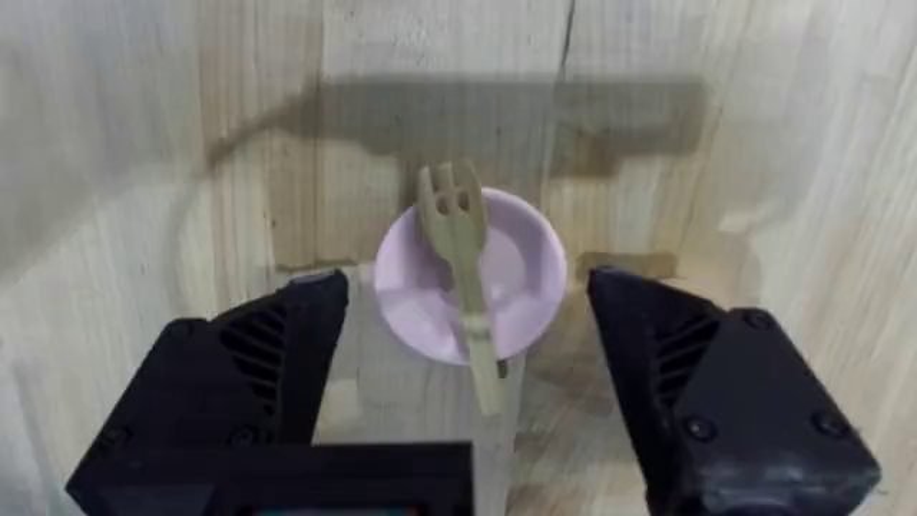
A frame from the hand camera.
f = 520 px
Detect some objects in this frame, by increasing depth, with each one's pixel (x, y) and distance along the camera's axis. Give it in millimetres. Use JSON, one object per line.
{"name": "wooden fork", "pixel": [452, 211], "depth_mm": 202}
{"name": "pink bowl", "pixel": [523, 258], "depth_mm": 222}

